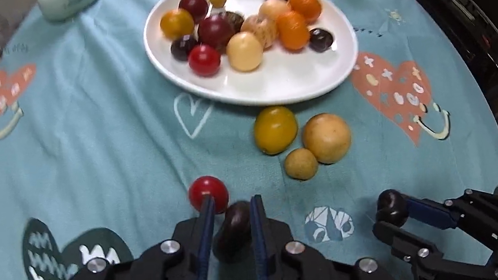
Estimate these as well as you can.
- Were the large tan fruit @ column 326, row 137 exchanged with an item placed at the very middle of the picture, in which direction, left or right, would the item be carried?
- right
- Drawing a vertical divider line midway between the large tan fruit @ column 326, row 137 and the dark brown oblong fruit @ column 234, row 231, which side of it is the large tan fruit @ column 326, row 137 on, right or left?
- right
